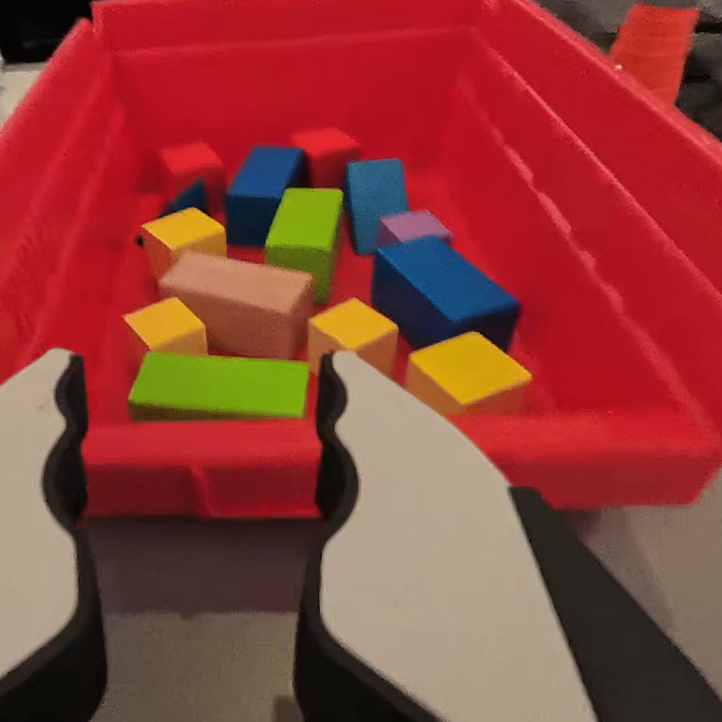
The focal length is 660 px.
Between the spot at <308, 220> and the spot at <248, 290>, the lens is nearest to the spot at <248, 290>.
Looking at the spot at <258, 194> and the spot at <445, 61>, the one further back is the spot at <445, 61>.
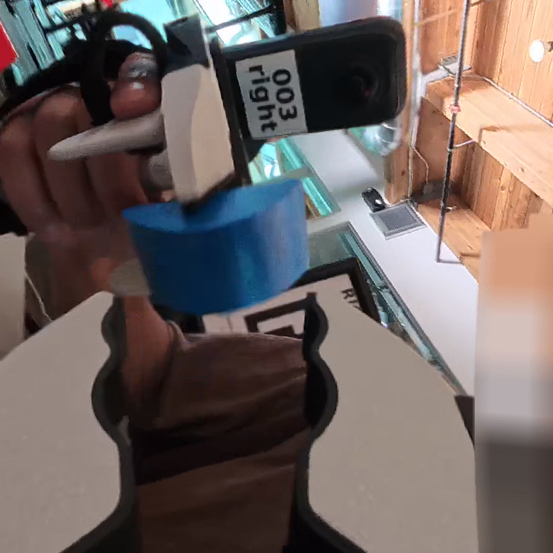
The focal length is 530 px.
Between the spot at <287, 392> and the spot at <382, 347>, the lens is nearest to the spot at <382, 347>.
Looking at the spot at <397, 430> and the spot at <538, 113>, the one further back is the spot at <538, 113>.
